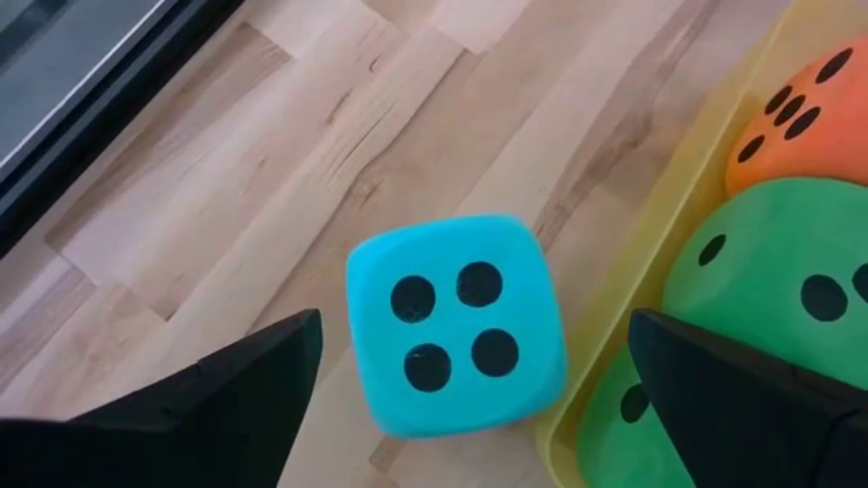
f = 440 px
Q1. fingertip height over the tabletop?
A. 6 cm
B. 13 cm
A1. B

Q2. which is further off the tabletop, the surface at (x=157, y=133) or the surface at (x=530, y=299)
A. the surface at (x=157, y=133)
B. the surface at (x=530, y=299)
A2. B

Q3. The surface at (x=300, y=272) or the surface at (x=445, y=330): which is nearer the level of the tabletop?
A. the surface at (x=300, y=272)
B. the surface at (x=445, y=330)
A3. A

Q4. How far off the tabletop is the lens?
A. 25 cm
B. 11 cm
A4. A

